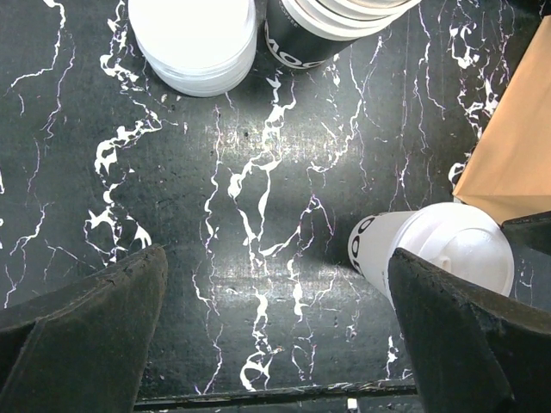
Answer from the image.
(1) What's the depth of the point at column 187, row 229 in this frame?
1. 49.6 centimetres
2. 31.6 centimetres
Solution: 2.
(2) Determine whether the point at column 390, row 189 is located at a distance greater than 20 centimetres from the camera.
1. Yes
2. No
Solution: 1.
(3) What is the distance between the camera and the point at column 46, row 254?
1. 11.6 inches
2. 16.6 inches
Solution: 1.
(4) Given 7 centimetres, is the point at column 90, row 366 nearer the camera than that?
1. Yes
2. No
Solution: 2.
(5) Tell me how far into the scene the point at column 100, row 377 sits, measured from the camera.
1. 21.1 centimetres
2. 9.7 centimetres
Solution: 2.
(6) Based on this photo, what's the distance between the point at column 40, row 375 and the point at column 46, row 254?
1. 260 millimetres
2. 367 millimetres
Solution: 1.
